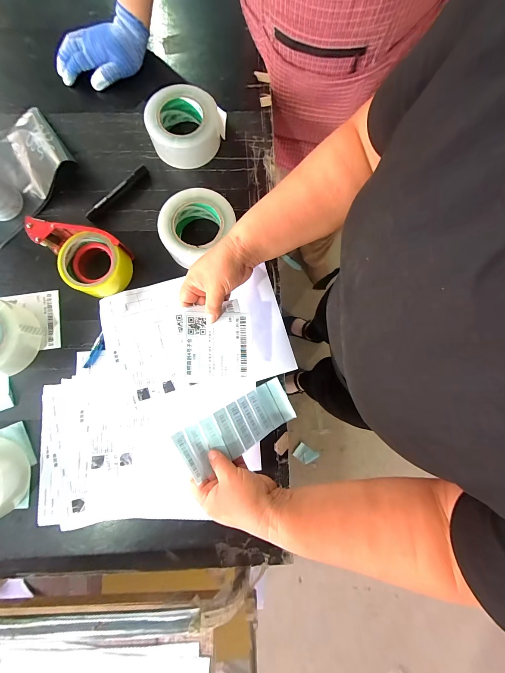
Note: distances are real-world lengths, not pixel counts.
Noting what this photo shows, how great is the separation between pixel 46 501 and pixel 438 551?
0.533 meters

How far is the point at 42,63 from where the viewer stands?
53.4 cm

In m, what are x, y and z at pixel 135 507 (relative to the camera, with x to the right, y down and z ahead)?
(-0.186, 0.272, 0.413)

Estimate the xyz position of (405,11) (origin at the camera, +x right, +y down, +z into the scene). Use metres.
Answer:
(0.220, -0.468, 0.373)

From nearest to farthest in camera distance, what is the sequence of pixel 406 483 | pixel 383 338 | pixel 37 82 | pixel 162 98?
pixel 383 338
pixel 406 483
pixel 162 98
pixel 37 82

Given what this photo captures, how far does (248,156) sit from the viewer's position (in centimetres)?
49.5

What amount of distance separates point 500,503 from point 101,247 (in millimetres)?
538

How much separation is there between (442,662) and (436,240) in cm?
208.4

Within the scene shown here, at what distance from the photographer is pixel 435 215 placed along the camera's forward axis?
0.173 metres

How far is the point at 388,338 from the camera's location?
20.1cm

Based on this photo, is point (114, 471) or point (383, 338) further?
point (114, 471)

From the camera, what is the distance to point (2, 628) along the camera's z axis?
0.324 m

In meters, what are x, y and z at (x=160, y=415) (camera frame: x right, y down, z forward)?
(-0.151, 0.129, 0.425)

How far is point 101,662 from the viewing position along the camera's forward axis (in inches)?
13.77

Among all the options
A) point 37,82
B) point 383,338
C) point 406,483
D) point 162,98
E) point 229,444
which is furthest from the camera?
point 37,82

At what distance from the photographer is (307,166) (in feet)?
1.027

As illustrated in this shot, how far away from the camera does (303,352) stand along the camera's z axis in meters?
1.282

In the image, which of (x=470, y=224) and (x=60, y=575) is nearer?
(x=470, y=224)

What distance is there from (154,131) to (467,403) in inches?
22.40

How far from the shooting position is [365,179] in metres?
0.302

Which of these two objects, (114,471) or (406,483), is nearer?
(406,483)

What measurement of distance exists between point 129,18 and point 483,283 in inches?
28.66

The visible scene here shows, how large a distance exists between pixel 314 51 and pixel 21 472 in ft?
2.679
